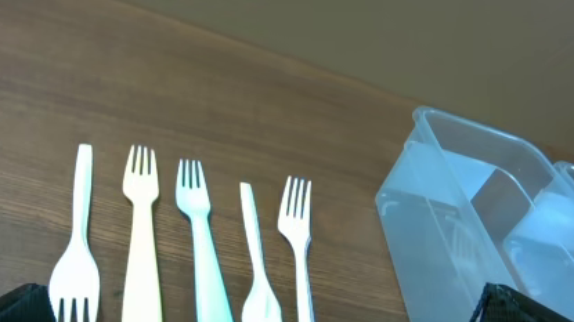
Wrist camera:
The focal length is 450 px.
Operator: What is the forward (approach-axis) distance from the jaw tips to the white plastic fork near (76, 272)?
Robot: Roughly 5.1 inches.
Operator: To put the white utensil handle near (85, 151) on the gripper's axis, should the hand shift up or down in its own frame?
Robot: Move the gripper down.
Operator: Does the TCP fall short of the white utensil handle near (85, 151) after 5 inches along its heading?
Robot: Yes
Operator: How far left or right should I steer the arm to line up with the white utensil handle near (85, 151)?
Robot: Something like 5.5 inches left.
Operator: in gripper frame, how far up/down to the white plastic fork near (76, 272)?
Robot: Move the gripper 4.2 inches down.
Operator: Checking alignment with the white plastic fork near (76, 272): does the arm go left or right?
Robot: My answer: left.
